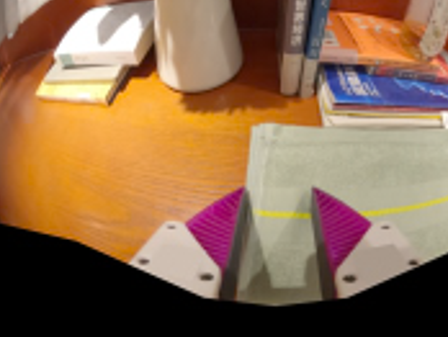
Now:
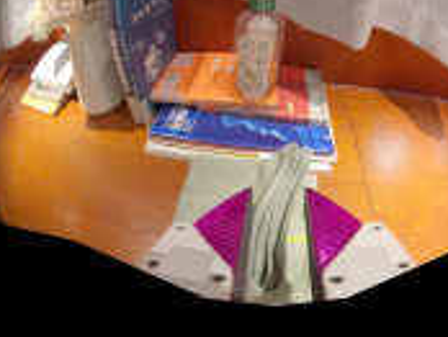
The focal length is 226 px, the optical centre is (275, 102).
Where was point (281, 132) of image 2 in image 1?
[444, 92]
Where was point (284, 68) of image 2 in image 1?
hidden
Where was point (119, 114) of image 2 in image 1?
[245, 86]
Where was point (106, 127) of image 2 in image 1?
[231, 105]
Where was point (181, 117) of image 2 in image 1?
[354, 80]
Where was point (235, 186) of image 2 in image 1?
[439, 148]
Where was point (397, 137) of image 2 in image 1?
out of view
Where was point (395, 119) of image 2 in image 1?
out of view
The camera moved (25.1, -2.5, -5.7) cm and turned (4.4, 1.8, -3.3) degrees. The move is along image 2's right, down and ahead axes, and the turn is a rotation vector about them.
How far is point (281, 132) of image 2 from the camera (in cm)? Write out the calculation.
Match in image 1: (444, 92)
Lens distortion: too large to triangulate
Depth ≈ 34.9 cm
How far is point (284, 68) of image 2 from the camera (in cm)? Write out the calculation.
Match in image 1: hidden, so can't triangulate
Depth ≈ 45.9 cm
